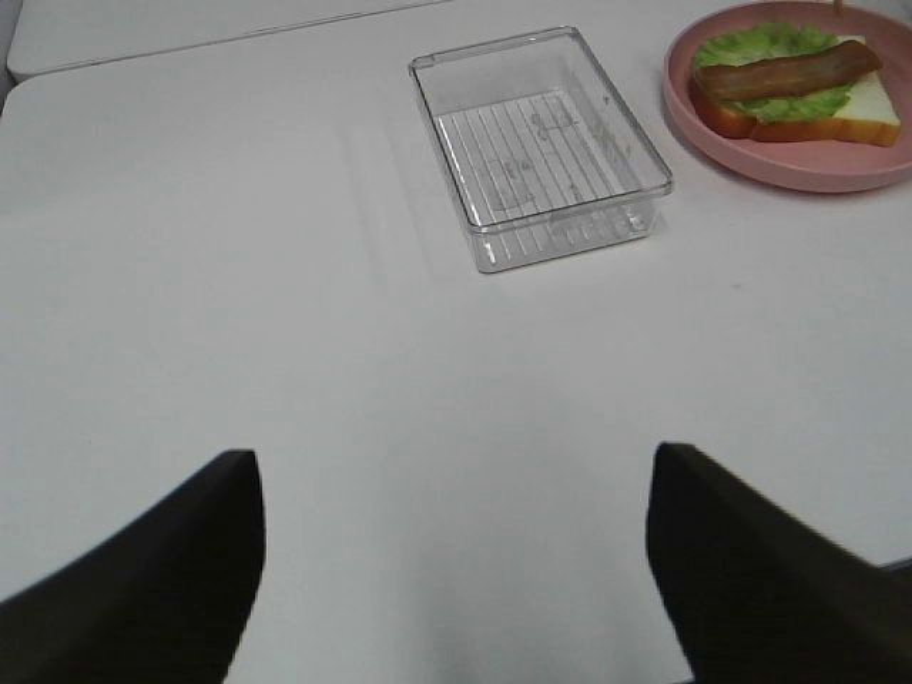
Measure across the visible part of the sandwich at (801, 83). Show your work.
True size ≈ 13.6 cm
Opposite edges: (691, 79), (882, 86)
Size in pixels = √((882 - 691)² + (86 - 79)²) = 191 px
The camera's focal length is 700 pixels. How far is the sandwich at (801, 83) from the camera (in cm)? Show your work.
Distance = focal length · true size / size in pixels = 700 · 13.6 / 191 = 49.8 cm
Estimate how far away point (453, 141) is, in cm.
54.9
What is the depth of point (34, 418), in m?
0.418
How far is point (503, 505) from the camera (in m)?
0.366
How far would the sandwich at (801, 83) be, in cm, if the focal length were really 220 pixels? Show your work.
Distance = focal length · true size / size in pixels = 220 · 13.6 / 191 = 15.7 cm
